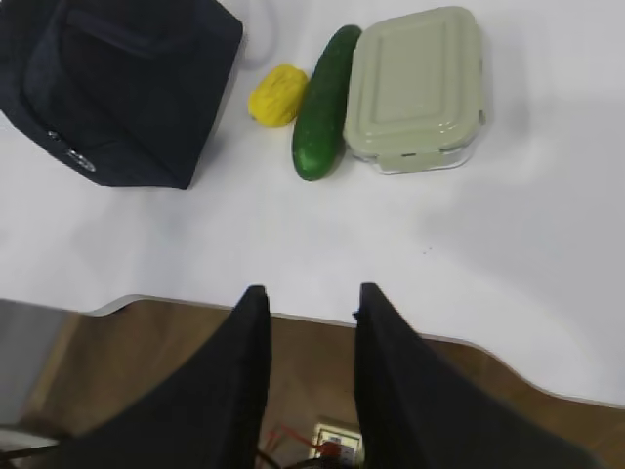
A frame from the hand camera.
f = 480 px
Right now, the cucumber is 0.335 meters from the gripper tips.
